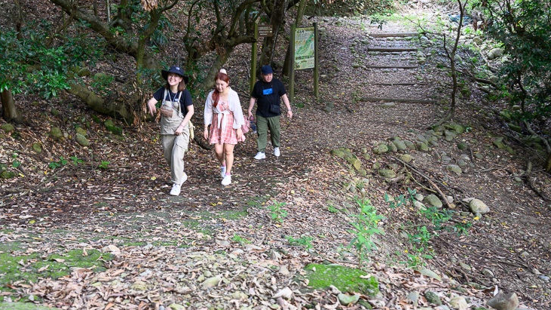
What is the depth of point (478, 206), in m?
8.29
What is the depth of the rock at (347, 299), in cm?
398.2
